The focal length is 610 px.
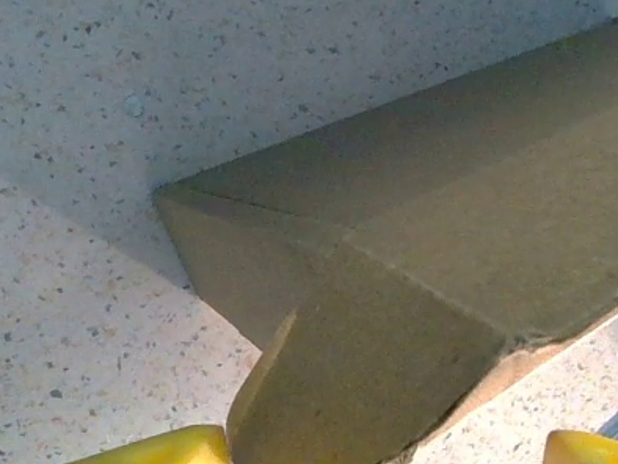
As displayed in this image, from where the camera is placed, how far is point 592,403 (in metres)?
0.366

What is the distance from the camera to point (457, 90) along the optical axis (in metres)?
0.268

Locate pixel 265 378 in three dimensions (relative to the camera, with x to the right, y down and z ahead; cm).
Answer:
(-0.8, 2.9, 12.4)

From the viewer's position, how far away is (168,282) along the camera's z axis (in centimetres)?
26.1

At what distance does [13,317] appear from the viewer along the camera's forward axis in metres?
0.240

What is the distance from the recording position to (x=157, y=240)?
10.19 inches

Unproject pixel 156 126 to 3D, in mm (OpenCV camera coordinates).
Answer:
(-61, -43, 255)

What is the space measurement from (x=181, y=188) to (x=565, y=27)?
240 mm

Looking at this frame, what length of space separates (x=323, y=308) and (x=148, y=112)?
0.168 m

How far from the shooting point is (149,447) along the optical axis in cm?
8.5

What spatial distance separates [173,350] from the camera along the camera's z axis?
26.4 centimetres

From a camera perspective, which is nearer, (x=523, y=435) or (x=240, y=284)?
(x=240, y=284)

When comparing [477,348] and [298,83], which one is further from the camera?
[298,83]

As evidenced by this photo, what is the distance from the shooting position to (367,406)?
9.9 centimetres

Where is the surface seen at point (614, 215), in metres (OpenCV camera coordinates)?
(0.052, -0.003, 0.099)

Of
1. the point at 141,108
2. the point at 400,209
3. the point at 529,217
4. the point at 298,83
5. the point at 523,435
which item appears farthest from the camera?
the point at 523,435

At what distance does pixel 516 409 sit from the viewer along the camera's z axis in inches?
13.42

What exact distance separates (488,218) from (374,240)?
0.072 ft

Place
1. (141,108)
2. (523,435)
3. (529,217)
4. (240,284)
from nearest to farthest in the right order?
(529,217), (240,284), (141,108), (523,435)

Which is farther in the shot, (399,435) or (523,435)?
(523,435)

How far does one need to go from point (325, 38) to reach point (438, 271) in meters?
0.206

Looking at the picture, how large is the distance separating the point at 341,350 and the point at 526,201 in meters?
0.045

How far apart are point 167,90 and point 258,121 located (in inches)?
1.56
